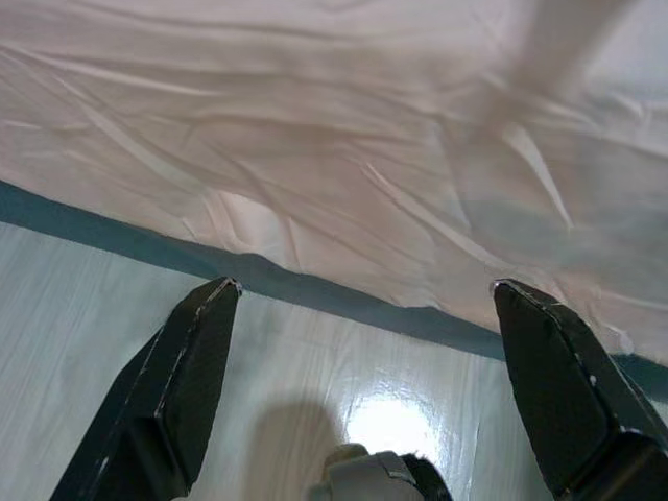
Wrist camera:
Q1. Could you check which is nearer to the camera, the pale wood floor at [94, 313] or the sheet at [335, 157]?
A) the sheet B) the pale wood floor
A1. A)

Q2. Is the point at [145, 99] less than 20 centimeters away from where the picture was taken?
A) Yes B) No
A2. B)

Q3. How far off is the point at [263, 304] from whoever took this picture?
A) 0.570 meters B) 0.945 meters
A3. A)

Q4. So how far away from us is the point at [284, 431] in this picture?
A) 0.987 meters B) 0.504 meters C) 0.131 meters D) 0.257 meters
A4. B)

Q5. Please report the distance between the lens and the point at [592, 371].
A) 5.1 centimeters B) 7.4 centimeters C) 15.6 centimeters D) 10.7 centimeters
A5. B)

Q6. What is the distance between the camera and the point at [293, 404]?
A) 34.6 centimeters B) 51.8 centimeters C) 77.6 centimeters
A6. B)

